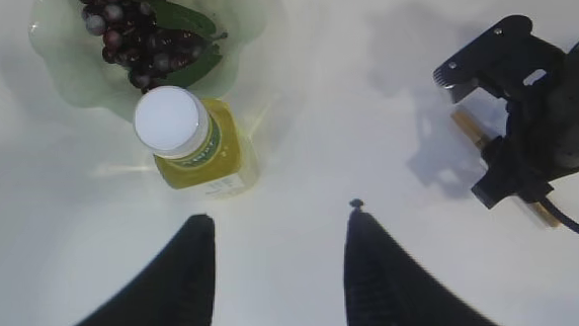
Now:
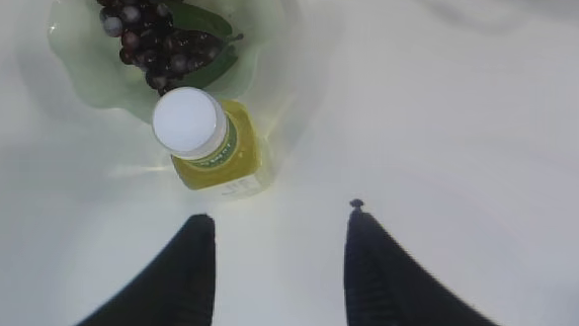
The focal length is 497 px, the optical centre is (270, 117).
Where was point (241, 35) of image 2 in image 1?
[225, 34]
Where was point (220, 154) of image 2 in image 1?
[202, 153]
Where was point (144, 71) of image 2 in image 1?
[127, 70]
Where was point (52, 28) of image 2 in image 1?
[33, 27]
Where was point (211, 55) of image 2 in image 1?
[194, 54]
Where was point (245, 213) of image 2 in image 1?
[230, 212]
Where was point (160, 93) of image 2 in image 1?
[143, 92]
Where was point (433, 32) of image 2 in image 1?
[416, 32]
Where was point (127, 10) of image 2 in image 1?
[109, 8]
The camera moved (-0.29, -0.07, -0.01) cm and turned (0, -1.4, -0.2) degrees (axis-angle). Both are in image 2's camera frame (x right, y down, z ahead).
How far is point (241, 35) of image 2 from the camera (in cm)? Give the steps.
In image 1: (225, 34)
Lens distortion: small
With the camera's turn undone = (225, 34) rotated by (0, 1.4, 0.2) degrees = (238, 34)
Parallax in x = 238 - 241 = -3 px, too small to triangulate
Depth by eye ≈ 46.8 cm
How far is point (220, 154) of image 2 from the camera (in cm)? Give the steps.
In image 1: (202, 153)
Lens distortion: small
With the camera's turn undone = (202, 153) rotated by (0, 1.4, 0.2) degrees = (214, 153)
Parallax in x = 214 - 220 = -6 px, too small to triangulate
Depth by eye ≈ 31.0 cm
